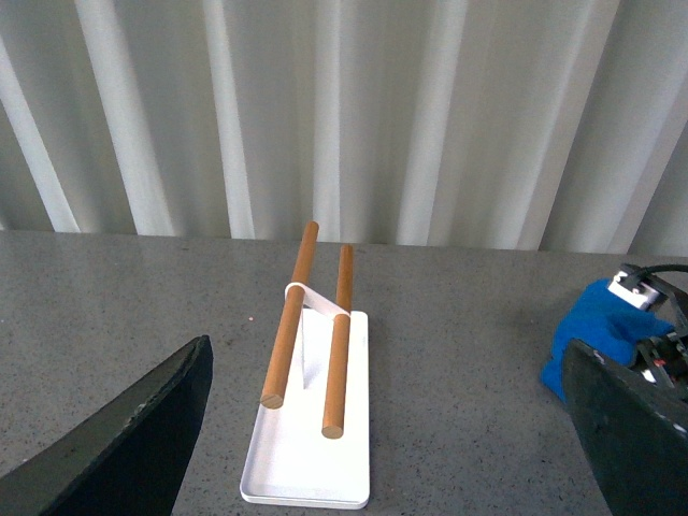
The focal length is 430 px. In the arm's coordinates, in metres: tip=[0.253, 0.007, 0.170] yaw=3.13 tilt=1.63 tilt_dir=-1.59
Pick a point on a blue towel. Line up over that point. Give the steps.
Blue towel: at (610, 325)
Where the gripper would land: below the image
Gap right in the image ≈ 0.241 m
Gap up in the image ≈ 0.242 m
Image right, in the arm's axes = (cos(yaw), sin(yaw)) = (cos(3.13), sin(3.13)) = (-1.000, 0.012)
Image up, in the arm's axes = (-sin(yaw), cos(yaw)) = (-0.012, -1.000)
Move = gap right × image right + gap up × image up = 0.241 × (-1.000, 0.012) + 0.242 × (-0.012, -1.000) = (-0.244, -0.239) m
New position = tip + move = (0.253, 0.007) + (-0.244, -0.239) = (0.009, -0.232) m
Distance to move = √((-0.244)² + (-0.239)²) = 0.342 m
Lined up already (within 0.02 m)? 0.342 ≥ 0.02, so no
